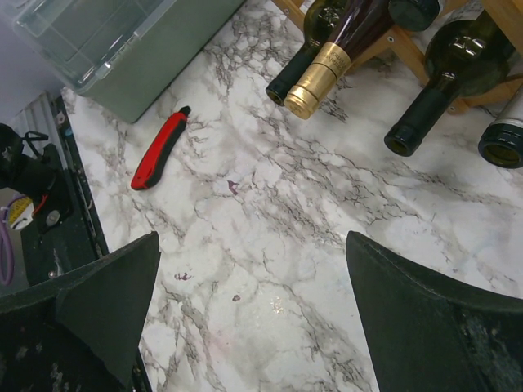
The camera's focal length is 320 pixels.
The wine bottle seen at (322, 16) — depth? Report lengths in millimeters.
359 mm
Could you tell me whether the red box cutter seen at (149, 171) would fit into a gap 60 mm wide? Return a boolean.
true
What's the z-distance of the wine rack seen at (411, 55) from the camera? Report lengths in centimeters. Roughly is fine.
33 cm
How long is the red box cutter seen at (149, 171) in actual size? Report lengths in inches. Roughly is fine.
6 in
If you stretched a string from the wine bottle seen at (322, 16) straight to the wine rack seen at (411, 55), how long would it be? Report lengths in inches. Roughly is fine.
4 in
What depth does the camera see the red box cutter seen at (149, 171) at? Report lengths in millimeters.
480 mm
